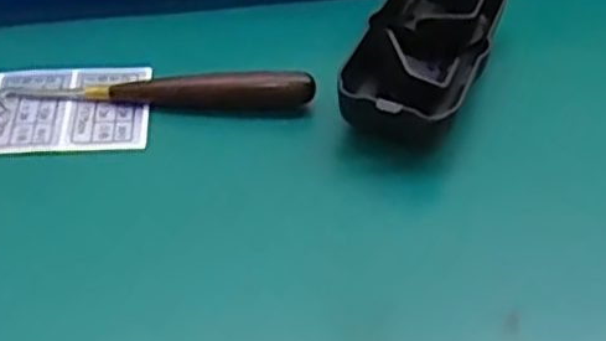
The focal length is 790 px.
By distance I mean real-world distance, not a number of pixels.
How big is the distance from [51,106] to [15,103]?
0.050 ft

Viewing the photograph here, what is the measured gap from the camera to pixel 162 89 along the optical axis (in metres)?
0.34

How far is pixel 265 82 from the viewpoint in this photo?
34.6cm

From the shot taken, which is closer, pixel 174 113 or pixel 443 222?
pixel 174 113

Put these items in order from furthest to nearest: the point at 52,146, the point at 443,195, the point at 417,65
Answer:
1. the point at 443,195
2. the point at 417,65
3. the point at 52,146

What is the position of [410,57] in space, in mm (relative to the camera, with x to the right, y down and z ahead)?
(50, -52, 363)

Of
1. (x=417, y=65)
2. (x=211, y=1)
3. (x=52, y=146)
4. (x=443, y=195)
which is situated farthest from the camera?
(x=443, y=195)

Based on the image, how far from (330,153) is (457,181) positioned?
0.462ft

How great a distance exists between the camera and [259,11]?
41.4 centimetres

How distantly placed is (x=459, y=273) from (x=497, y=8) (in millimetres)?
181

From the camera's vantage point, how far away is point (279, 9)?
1.359 ft

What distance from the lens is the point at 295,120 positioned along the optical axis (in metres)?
0.35

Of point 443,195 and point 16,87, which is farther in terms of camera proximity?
point 443,195

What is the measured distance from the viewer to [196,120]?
1.131 feet

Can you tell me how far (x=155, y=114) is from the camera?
13.50 inches

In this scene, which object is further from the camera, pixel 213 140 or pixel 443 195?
pixel 443 195

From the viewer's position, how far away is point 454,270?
49.1 cm

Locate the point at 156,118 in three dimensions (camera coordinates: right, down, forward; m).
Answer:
(-0.063, -0.022, 0.343)

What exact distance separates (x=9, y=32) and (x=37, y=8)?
2.5 centimetres

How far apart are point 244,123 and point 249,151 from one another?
0.01 meters

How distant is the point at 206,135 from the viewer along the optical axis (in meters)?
0.35

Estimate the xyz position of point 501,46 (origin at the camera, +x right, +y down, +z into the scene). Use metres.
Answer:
(0.113, -0.070, 0.441)

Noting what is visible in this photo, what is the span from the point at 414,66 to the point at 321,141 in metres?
0.06
